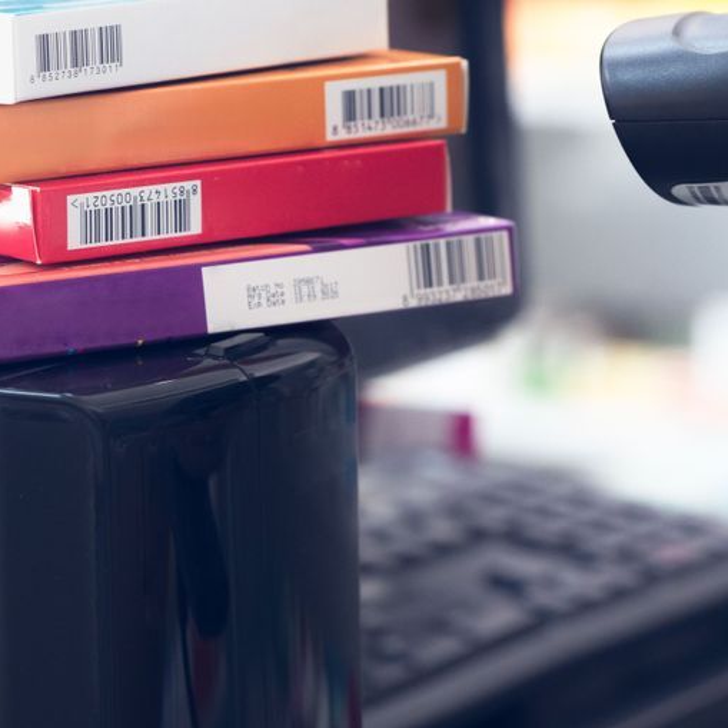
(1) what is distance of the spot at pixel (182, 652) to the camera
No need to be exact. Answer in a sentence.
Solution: From where the picture was taken, the spot at pixel (182, 652) is about 533 mm away.
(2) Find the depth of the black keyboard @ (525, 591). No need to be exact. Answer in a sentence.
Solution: From where the picture was taken, the black keyboard @ (525, 591) is about 722 mm away.
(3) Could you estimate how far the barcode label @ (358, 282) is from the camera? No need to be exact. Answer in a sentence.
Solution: In this image, the depth of the barcode label @ (358, 282) is roughly 573 mm.
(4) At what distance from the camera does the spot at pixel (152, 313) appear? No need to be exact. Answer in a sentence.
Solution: The spot at pixel (152, 313) appears at a camera distance of 544 mm.
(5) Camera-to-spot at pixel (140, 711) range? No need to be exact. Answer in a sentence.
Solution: Measured from the camera, the spot at pixel (140, 711) is 529 mm away.
